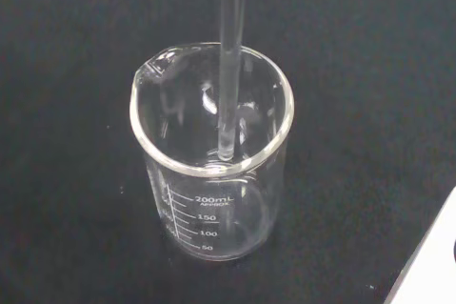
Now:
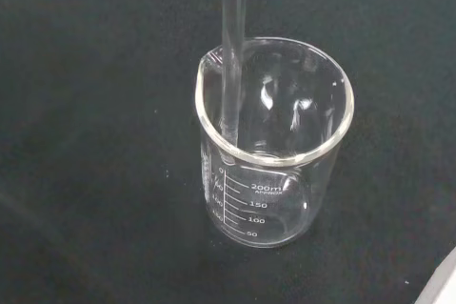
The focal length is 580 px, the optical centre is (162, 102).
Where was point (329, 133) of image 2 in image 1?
[274, 134]
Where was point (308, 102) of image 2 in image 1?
[251, 105]
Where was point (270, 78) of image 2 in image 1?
[210, 84]
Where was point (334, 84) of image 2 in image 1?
[274, 86]
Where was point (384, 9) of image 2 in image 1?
[337, 7]
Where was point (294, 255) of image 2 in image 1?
[254, 267]
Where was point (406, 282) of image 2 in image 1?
[371, 287]
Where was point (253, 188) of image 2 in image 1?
[198, 200]
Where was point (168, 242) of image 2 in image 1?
[122, 262]
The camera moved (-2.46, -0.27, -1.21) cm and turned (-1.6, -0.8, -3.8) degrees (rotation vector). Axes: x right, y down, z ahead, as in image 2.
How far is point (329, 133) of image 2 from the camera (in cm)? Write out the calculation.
Match in image 1: (274, 134)
Lens distortion: small
With the camera's turn undone = (274, 134) rotated by (1.6, 0.8, 3.8) degrees = (280, 125)
Disparity in x = 280 - 329 = -49 px
Pixels from centre = 280 - 162 = 118 px
Depth = (focal length * move right - pixels from centre * move ahead) / disparity = (580 * (-2.46) - 118 * (-1.21)) / (-49) = (-1426.8 - (-142.78)) / (-49) = -1284.02 / (-49) = 26.2 cm
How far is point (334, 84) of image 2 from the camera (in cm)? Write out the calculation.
Match in image 1: (274, 86)
Lens distortion: small
With the camera's turn undone = (274, 86) rotated by (1.6, 0.8, 3.8) degrees = (284, 77)
Disparity in x = 284 - 334 = -50 px
Pixels from centre = 284 - 162 = 122 px
Depth = (focal length * move right - pixels from centre * move ahead) / disparity = (580 * (-2.46) - 122 * (-1.21)) / (-50) = (-1426.8 - (-147.62)) / (-50) = -1279.18 / (-50) = 25.6 cm
